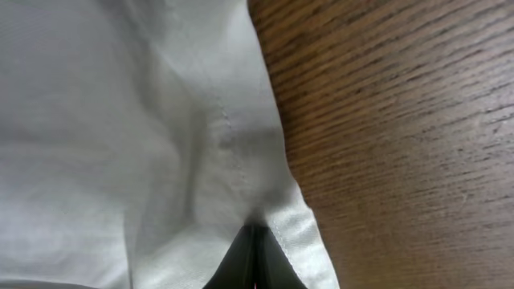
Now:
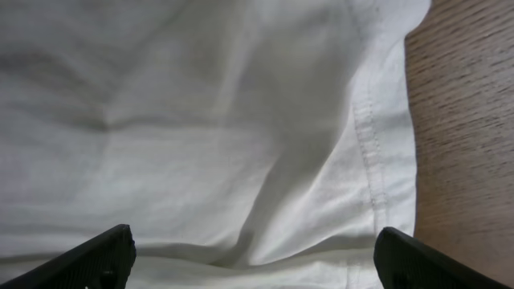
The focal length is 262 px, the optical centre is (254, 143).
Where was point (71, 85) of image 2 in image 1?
out of view
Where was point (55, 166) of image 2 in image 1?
out of view
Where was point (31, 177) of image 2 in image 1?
out of view
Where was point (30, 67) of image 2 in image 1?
out of view
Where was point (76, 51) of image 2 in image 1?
out of view
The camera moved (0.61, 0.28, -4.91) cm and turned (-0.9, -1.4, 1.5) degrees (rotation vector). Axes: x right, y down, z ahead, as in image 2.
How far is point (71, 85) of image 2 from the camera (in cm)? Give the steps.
Match in image 1: out of view, so can't triangulate
Estimated depth ≈ 12.5 cm
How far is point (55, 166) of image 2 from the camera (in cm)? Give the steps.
Match in image 1: out of view, so can't triangulate
Estimated depth ≈ 16.7 cm
